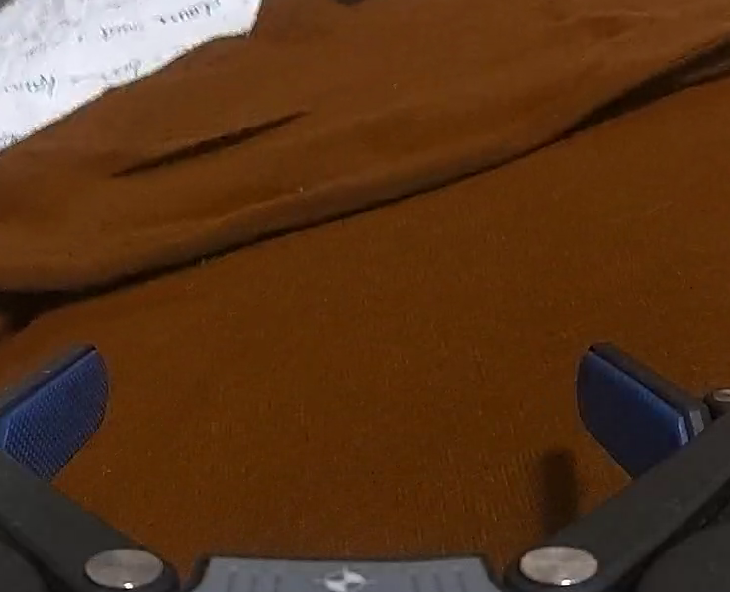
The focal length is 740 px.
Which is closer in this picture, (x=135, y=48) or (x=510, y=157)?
(x=510, y=157)

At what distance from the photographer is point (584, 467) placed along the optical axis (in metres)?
0.17

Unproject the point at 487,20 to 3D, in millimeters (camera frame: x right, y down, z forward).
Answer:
(65, -142, 364)

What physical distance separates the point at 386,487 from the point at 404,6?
0.31m

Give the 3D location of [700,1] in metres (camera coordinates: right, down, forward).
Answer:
(0.169, -0.140, 0.319)

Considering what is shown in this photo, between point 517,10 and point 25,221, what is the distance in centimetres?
26.9

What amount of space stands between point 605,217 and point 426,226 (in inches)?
2.38

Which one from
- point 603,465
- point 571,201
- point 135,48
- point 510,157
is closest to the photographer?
point 603,465

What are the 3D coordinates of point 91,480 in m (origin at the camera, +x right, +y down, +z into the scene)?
(-0.076, 0.054, 0.195)

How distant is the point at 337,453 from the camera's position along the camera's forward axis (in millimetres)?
187

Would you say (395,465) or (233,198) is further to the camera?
(233,198)

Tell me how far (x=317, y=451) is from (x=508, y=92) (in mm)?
170

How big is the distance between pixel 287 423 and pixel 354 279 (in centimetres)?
5.9

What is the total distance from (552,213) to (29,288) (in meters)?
0.19

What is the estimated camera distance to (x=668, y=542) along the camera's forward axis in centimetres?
6.9

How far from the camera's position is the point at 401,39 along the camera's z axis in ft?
1.23

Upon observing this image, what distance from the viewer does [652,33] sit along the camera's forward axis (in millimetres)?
294

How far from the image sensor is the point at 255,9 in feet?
1.56

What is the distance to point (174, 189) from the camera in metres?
0.30

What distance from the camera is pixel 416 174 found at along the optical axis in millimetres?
267

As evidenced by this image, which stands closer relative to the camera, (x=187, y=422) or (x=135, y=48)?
(x=187, y=422)

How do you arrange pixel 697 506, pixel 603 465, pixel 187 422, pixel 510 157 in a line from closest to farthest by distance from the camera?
1. pixel 697 506
2. pixel 603 465
3. pixel 187 422
4. pixel 510 157

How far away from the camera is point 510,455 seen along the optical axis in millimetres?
174
